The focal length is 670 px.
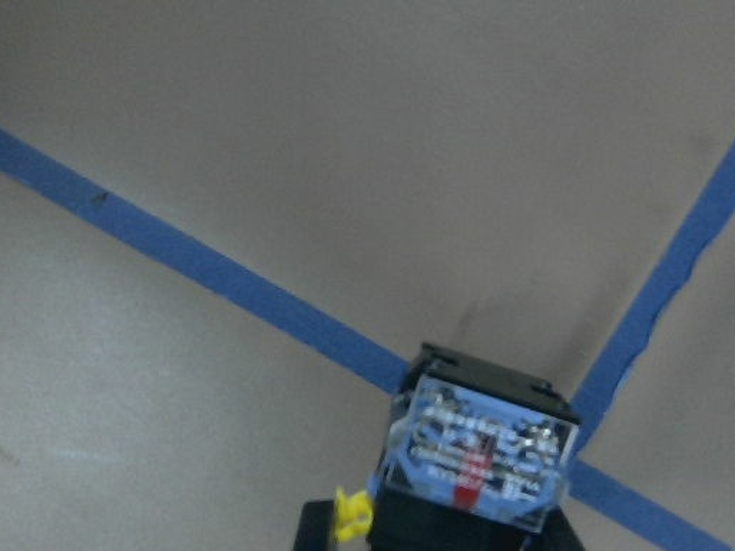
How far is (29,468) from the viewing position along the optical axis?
0.562ft

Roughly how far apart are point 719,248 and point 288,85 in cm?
11.4

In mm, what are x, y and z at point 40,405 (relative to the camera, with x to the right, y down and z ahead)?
(-84, 33, 171)

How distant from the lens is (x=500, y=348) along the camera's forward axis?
16.6 cm

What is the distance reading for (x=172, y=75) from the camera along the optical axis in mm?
167

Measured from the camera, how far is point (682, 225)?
16.4cm

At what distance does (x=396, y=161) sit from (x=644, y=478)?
0.10m

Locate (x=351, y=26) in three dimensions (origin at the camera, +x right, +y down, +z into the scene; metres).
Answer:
(-0.004, -0.061, 0.165)

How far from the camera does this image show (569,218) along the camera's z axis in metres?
0.17

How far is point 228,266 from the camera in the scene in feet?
0.55

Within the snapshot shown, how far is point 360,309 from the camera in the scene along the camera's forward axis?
6.58 inches

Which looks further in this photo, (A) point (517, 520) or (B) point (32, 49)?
(B) point (32, 49)

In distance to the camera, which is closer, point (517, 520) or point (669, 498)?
point (517, 520)

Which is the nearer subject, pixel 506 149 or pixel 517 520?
pixel 517 520

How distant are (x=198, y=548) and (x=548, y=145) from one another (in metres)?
0.14

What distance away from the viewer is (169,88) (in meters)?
0.17

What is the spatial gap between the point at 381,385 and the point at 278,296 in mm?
34

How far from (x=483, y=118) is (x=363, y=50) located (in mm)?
34

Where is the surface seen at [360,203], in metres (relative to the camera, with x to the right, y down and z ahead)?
(-0.002, -0.018, 0.166)

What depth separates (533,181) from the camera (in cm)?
16.5

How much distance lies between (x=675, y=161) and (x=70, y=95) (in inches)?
5.93
